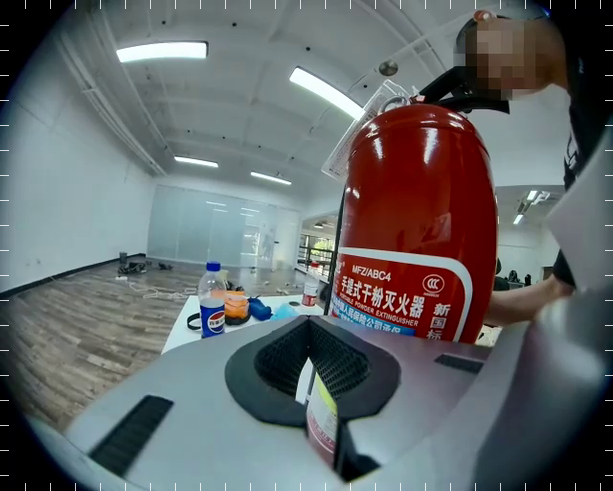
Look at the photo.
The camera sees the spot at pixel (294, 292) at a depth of 3.13 m.
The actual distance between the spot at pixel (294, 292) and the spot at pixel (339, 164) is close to 3.18 m.
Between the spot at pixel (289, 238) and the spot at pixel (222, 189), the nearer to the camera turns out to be the spot at pixel (222, 189).
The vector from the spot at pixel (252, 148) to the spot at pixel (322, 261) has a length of 4.35 m.
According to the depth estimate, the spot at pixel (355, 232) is 0.09 m from the camera.
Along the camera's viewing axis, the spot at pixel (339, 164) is 0.19 m out.
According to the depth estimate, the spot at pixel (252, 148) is 3.77 m from the camera.
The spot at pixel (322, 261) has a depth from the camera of 5.07 m.
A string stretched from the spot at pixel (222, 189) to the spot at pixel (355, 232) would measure 5.46 m.
